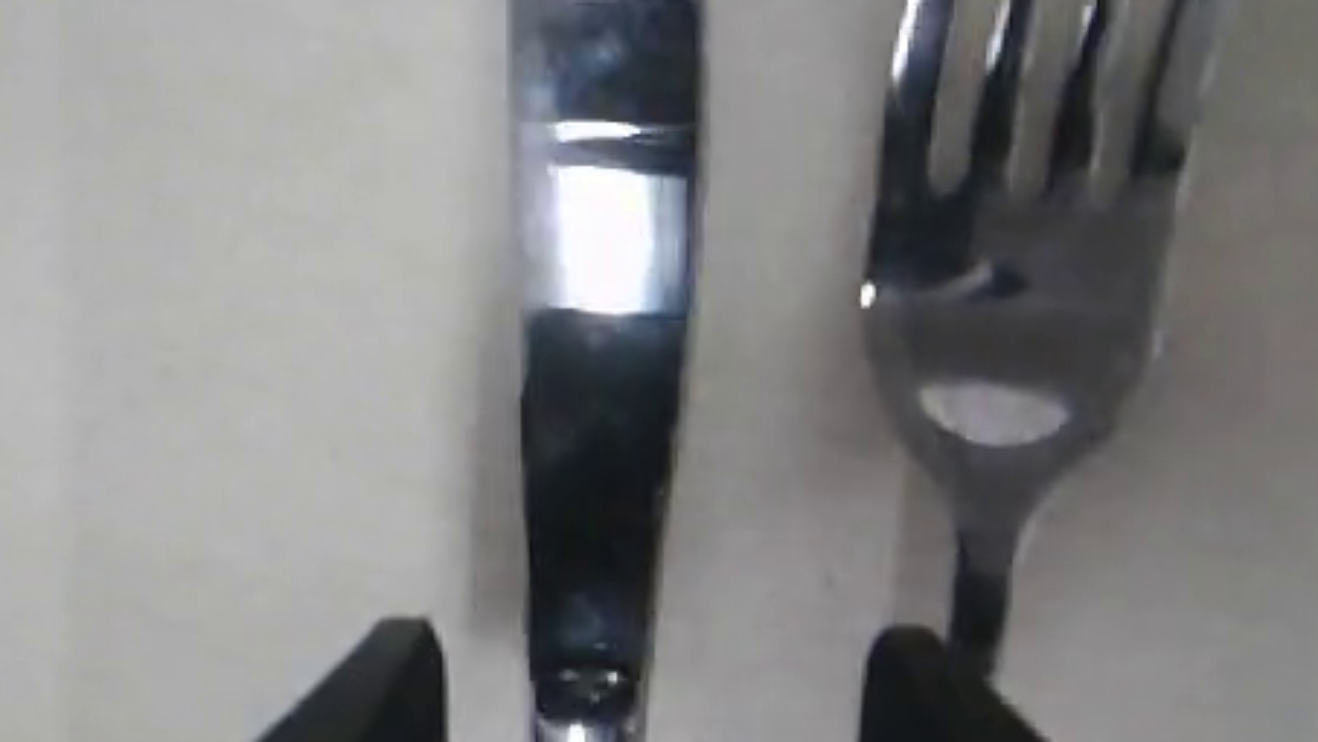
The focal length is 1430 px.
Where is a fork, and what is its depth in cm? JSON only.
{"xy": [1013, 277], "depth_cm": 12.4}
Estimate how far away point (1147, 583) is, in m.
0.130
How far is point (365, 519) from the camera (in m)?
0.140
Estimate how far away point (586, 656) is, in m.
0.139
